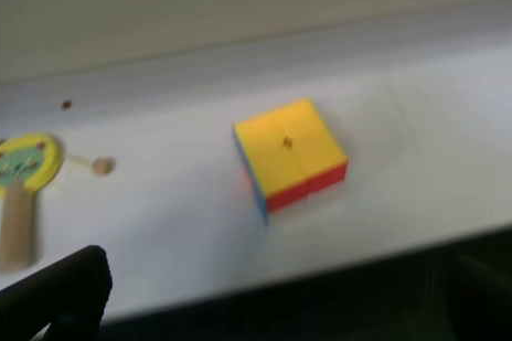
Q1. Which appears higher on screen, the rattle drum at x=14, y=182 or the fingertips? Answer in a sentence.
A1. The rattle drum at x=14, y=182 is higher in the photo.

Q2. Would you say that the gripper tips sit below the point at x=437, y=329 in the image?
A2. No.

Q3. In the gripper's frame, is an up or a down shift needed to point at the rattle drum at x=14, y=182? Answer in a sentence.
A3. For pointing at the rattle drum at x=14, y=182, the required vertical shift in the tool frame is down.

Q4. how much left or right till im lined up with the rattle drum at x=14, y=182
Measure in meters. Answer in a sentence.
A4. Laterally, the rattle drum at x=14, y=182 lies away from the gripper tips by 0.184m to the left.

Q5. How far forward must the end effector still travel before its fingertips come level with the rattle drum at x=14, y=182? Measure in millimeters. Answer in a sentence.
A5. Along the tool axis, the rattle drum at x=14, y=182 sits beyond the tool tip by 126mm.

